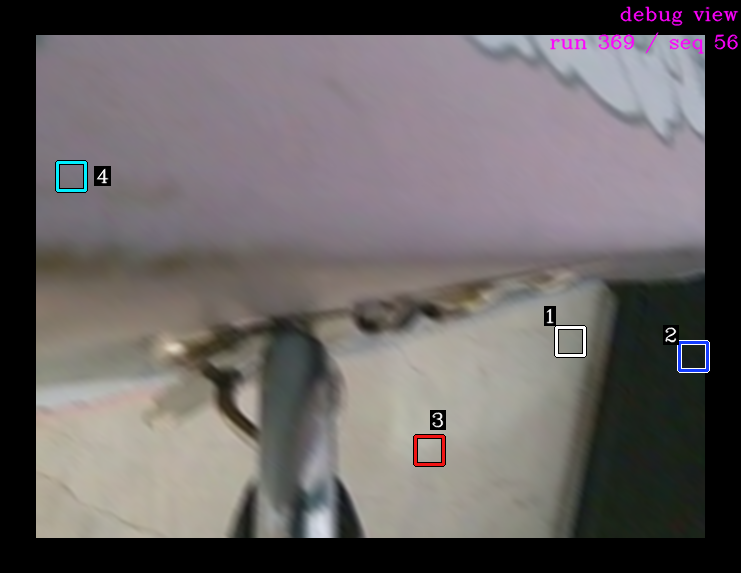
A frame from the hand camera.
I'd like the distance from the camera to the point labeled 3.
~0.341 m.

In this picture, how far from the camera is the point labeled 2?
~0.465 m.

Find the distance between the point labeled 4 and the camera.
~0.048 m.

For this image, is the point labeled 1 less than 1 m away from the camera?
Yep.

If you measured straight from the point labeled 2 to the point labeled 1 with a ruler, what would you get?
~0.057 m.

